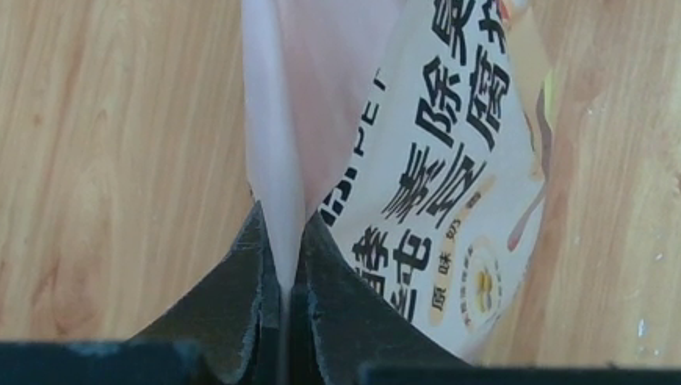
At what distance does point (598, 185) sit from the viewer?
0.37m

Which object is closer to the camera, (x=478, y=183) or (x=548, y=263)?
(x=478, y=183)

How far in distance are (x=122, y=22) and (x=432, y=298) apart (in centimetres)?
31.3

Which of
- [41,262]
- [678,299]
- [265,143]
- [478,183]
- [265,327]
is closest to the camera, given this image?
[265,327]

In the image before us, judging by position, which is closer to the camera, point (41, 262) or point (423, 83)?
point (423, 83)

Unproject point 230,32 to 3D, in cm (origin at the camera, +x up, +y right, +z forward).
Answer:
(10.2, -7.0, 42.1)

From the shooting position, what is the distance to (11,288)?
0.46 m

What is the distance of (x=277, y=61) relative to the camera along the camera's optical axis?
0.11 meters

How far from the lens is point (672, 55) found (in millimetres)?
364

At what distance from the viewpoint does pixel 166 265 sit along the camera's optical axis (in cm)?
43.1

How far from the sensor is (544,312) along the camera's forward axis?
0.38 m

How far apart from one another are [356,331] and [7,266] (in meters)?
0.44

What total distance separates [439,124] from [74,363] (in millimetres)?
162

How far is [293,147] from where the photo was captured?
11.1 centimetres

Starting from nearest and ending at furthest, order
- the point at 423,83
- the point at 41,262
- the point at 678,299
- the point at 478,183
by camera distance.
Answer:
1. the point at 423,83
2. the point at 478,183
3. the point at 678,299
4. the point at 41,262

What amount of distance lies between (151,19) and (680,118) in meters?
0.32

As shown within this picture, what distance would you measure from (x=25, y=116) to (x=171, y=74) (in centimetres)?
11.6

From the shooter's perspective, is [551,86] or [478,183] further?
[551,86]

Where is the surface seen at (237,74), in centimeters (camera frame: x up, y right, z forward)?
(7.5, -6.6, 42.0)

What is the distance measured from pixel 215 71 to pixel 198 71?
0.040 feet

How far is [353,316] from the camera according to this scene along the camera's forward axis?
0.09 metres

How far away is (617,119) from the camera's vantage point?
0.37 meters

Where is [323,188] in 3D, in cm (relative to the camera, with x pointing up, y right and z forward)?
(0.1, -0.3, 11.6)
